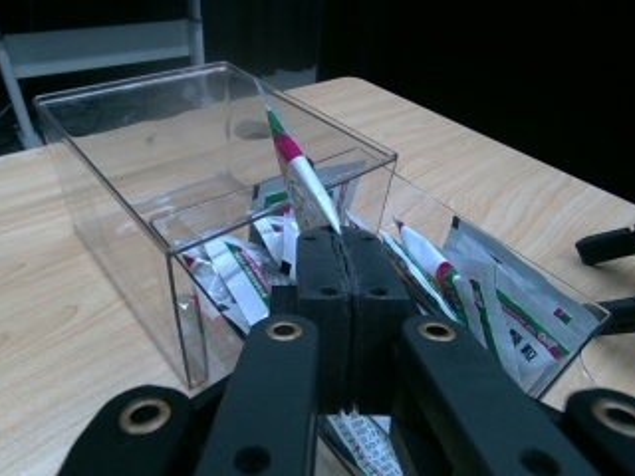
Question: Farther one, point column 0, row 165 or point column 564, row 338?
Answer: point column 0, row 165

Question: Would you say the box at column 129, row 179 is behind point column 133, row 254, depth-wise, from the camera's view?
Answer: yep

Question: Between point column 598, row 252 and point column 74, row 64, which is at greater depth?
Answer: point column 74, row 64

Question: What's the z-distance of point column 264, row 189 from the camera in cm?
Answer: ~23.8 centimetres

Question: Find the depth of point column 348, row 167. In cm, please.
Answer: ~26.6 centimetres

